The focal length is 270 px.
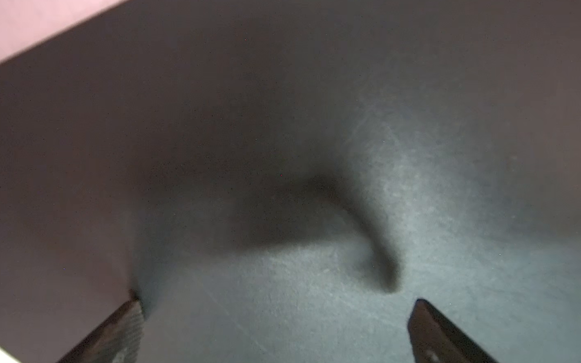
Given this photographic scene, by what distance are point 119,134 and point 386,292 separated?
4.16 inches

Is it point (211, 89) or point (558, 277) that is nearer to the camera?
point (211, 89)

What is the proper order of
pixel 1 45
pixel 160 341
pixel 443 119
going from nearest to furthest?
pixel 1 45
pixel 443 119
pixel 160 341

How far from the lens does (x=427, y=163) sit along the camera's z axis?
3.46 inches

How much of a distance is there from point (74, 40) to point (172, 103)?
0.081 feet

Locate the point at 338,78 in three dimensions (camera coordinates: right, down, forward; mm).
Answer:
(12, -26, 72)

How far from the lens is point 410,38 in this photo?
0.232 feet

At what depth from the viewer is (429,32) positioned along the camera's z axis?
2.79 inches

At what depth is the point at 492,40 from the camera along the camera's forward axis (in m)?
0.074

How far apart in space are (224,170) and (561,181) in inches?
4.37

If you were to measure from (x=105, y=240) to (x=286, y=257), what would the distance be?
5.9cm

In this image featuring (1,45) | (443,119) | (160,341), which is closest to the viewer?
(1,45)

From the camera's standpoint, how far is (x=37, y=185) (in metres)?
0.072

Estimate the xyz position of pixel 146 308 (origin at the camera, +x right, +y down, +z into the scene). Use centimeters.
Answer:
(-5.2, 4.3, 9.8)

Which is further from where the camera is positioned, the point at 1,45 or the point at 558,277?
the point at 558,277

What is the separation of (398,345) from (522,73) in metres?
0.107

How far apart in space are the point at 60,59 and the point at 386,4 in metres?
0.079

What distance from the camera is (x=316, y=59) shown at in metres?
0.069

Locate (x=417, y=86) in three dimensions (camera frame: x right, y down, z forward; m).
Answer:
(0.034, -0.025, 0.077)

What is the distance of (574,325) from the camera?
0.449 feet

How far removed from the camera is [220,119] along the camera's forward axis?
2.82 inches

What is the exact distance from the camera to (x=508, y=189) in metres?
0.097

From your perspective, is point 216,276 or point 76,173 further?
point 216,276
